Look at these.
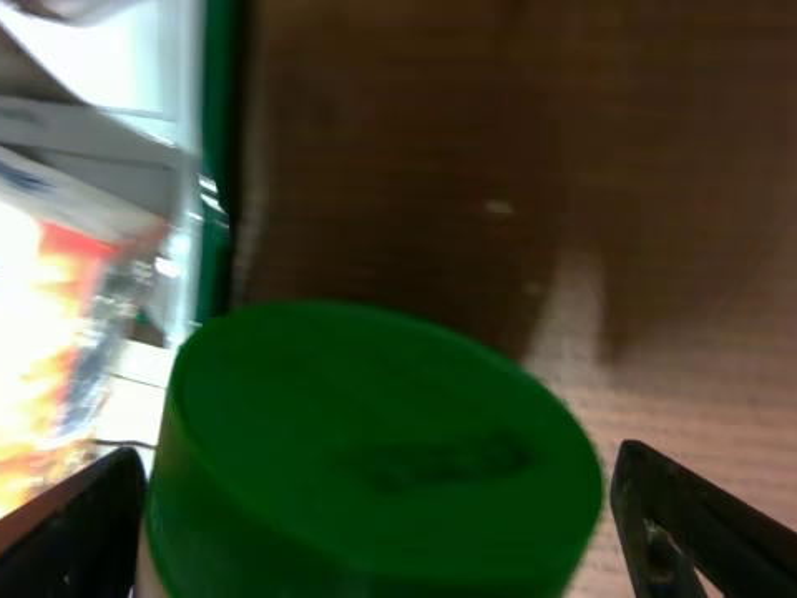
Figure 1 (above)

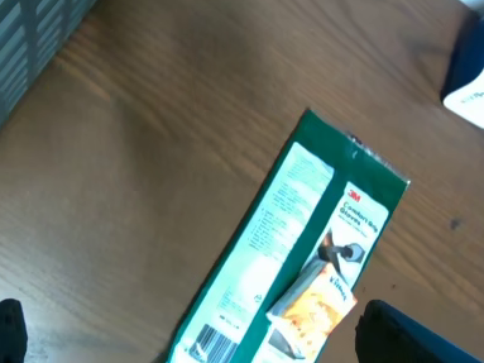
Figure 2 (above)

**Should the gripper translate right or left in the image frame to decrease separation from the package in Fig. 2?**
right

